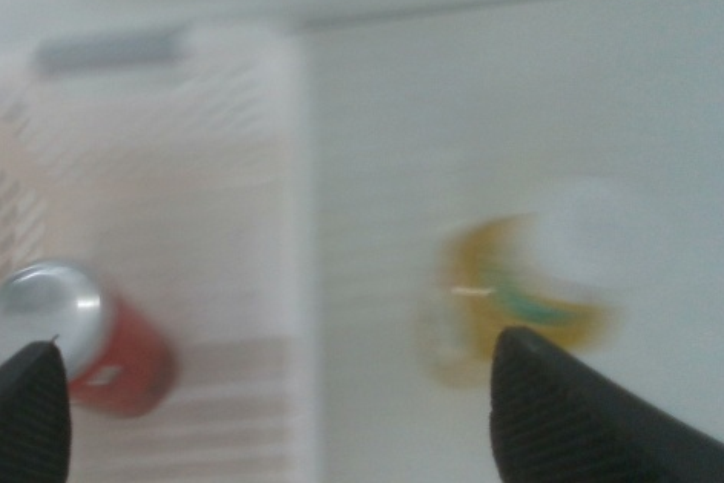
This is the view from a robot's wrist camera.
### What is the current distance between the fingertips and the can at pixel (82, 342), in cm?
My estimate: 20.8 cm.

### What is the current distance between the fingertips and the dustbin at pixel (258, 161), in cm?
My estimate: 35.5 cm.

